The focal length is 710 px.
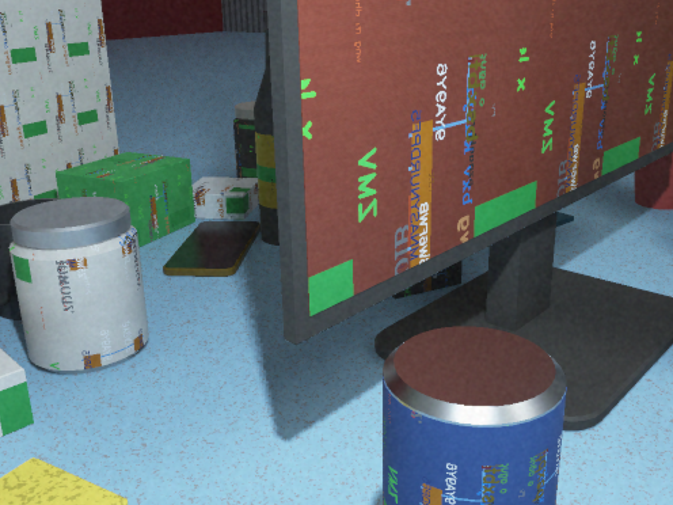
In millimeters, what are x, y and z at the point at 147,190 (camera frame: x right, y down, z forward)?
(-194, -64, 737)

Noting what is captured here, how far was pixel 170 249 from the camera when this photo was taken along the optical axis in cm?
73.5

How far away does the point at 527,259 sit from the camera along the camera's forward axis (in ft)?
1.678

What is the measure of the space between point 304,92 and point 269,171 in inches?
16.46

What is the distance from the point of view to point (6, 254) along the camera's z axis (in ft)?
1.856

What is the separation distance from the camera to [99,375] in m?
0.501

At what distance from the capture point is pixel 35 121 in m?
0.781

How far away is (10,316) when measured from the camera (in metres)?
0.587

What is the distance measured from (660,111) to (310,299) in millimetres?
448

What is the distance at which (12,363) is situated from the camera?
440mm

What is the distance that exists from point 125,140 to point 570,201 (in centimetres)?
93.3

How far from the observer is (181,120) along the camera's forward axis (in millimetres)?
1447

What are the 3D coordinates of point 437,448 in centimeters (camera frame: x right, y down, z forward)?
(3.4, 6.5, 23.8)

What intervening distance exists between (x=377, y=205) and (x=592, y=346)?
0.235 meters

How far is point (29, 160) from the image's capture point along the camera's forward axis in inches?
30.72

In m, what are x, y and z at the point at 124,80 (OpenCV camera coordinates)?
(-0.621, -0.503, 2.086)
